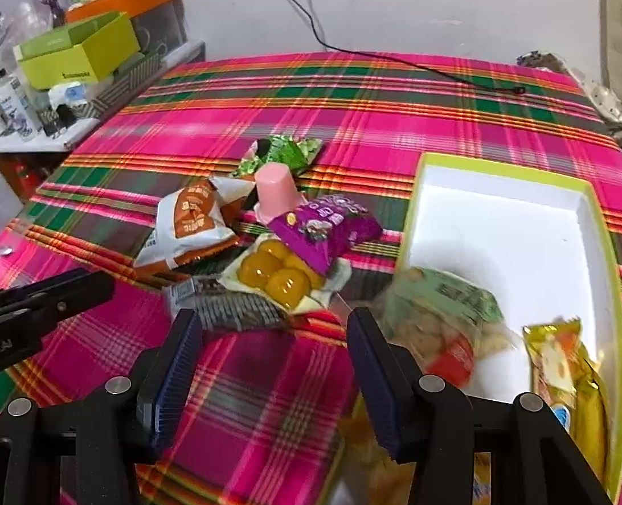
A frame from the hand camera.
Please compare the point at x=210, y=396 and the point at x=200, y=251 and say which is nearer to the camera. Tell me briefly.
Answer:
The point at x=210, y=396.
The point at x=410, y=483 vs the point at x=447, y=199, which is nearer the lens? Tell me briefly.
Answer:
The point at x=410, y=483 is nearer the lens.
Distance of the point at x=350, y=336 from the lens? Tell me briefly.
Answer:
About 0.113 meters from the camera.
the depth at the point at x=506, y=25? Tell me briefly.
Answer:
The camera is 0.520 meters from the point at x=506, y=25.
